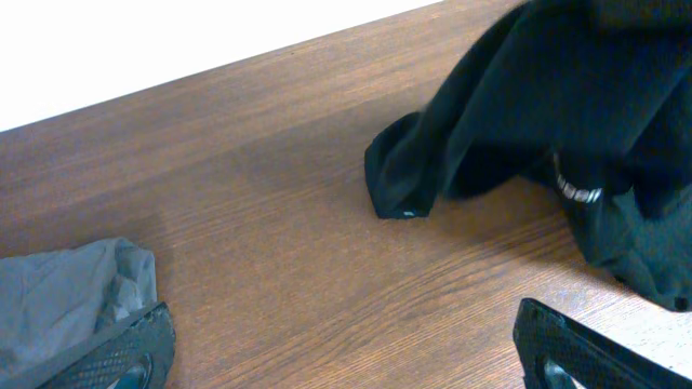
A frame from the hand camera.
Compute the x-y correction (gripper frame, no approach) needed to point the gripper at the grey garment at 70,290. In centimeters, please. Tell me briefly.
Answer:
You'd move 25.0 centimeters left and 14.3 centimeters down.
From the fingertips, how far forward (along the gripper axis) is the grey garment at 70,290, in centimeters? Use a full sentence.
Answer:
The grey garment at 70,290 lies ahead of the gripper tips, along the gripper axis, by 17.3 centimeters.
